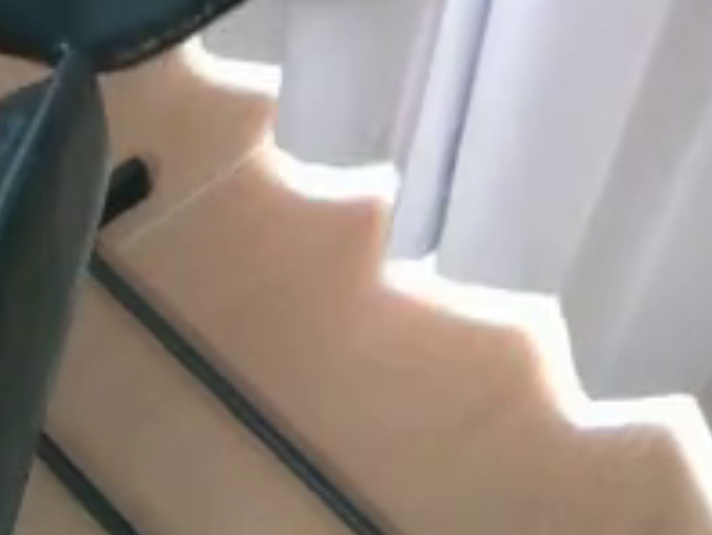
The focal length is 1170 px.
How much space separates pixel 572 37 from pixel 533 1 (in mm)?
47

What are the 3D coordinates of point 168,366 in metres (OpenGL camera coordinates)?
(-0.197, -0.104, -1.274)

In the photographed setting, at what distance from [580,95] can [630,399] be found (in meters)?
0.395

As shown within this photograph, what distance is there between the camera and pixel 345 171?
139.8cm

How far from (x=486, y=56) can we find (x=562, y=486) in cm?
47.3

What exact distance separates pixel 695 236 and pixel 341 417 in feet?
1.416

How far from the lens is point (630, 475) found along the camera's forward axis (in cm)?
125.2

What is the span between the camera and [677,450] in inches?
50.19

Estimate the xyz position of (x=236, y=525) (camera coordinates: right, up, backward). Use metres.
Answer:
(-0.114, -0.253, -1.185)

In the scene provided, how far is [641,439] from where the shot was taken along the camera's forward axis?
128.0 centimetres

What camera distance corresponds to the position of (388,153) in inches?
52.35

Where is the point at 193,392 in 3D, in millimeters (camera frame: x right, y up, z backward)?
(-168, -129, -1262)

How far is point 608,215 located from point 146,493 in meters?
0.537

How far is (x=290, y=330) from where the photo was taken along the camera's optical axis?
131.3 centimetres

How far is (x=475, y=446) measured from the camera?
1255 millimetres

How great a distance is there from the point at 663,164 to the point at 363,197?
482 millimetres

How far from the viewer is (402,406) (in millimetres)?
1275

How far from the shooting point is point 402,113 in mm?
1245
